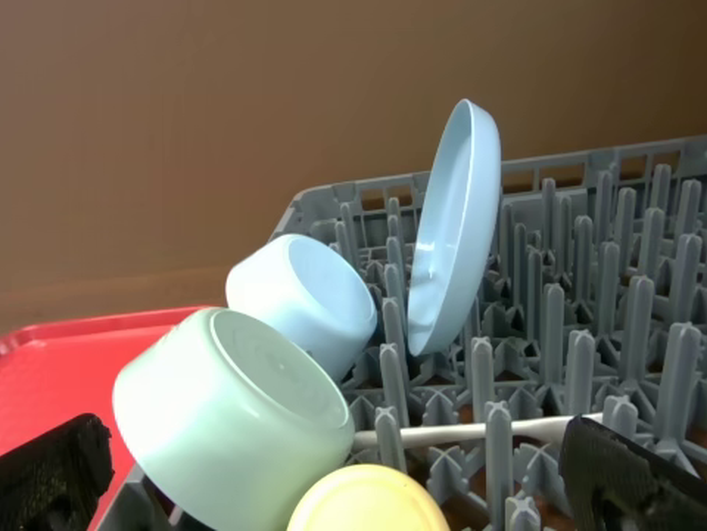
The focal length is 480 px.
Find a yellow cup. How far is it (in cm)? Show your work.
Pixel: (366, 499)
Edges: (302, 497), (430, 497)
Apparent size = 430 − 302 = 128 px
Physical size ≈ 4.6 cm
Depth = focal length × physical size ÷ apparent size = 480 × 4.6 ÷ 128 = 17.2 cm
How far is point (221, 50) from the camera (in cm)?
52.7
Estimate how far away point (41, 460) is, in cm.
7.4
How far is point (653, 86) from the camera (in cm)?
51.2
